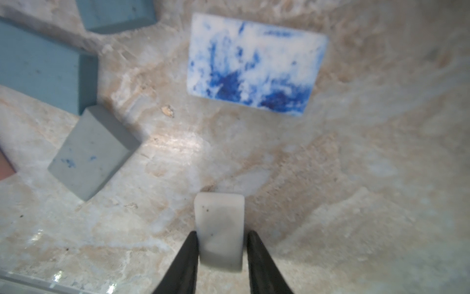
(1) Determine whether the small white eraser located at (x=219, y=208) is narrower than 5 cm. True or false?
Solution: True.
(2) depth from camera for the grey eraser located at (x=98, y=146)
Report lengths in centimetres. Roughly is fine. Number only.
Solution: 8
(3) Between the grey eraser located at (x=98, y=146) and the small white eraser located at (x=219, y=208), how far is it? Report lengths in centimetres. Roughly is fine. Number only.
Solution: 6
